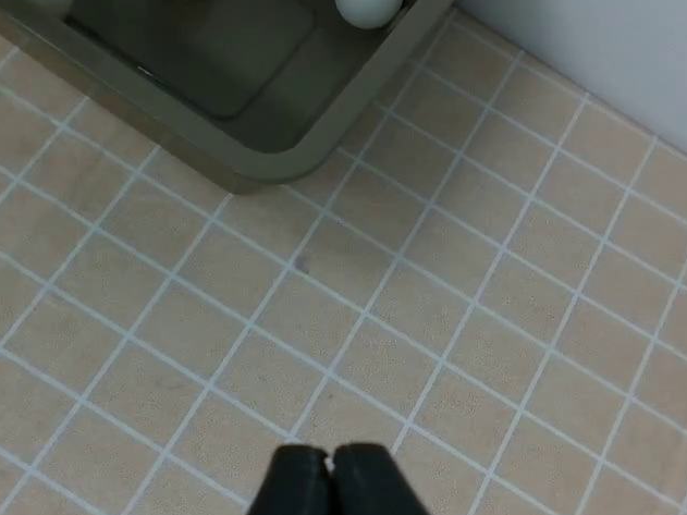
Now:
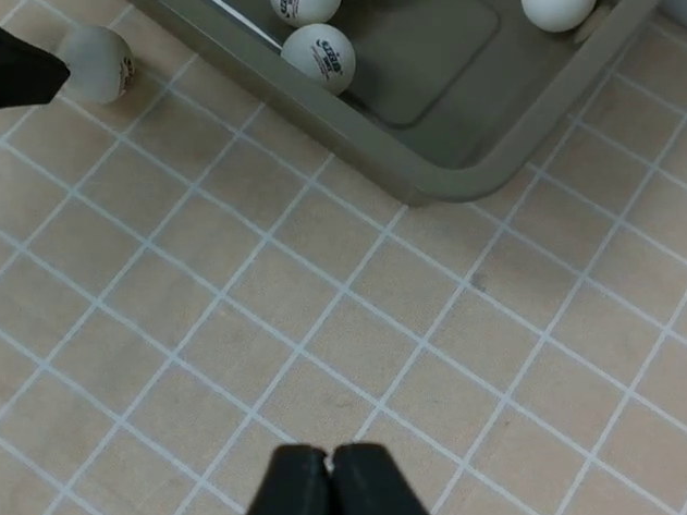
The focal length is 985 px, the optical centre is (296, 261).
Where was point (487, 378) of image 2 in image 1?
[311, 355]
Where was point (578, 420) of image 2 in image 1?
[396, 390]
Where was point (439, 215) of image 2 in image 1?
[262, 202]
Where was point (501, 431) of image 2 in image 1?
[325, 404]
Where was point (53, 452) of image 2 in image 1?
out of view
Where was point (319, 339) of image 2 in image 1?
[148, 325]
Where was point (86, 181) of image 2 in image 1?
out of view
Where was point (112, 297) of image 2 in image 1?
out of view
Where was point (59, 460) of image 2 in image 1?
out of view
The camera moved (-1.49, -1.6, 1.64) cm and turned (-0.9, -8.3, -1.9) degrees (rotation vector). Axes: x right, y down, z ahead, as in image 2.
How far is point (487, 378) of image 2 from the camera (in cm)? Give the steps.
Match in image 1: (311, 355)
Lens distortion: small
With the camera's turn undone = (311, 355) rotated by (0.9, 8.3, 1.9) degrees = (452, 343)
Parallax in x = 452 - 487 = -35 px
Pixels from centre = 452 - 296 = 156 px
Depth = (focal length * move right - pixels from centre * move ahead) / parallax = (985 * (-1.49) - 156 * 1.64) / (-35) = (-1467.65 - 255.84) / (-35) = -1723.49 / (-35) = 49.2 cm
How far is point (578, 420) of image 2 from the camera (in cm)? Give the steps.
Match in image 1: (396, 390)
Lens distortion: small
With the camera's turn undone = (396, 390) rotated by (0.9, 8.3, 1.9) degrees = (539, 383)
Parallax in x = 539 - 578 = -39 px
Pixels from centre = 539 - 296 = 243 px
Depth = (focal length * move right - pixels from centre * move ahead) / parallax = (985 * (-1.49) - 243 * 1.64) / (-39) = (-1467.65 - 398.52) / (-39) = -1866.17 / (-39) = 47.9 cm
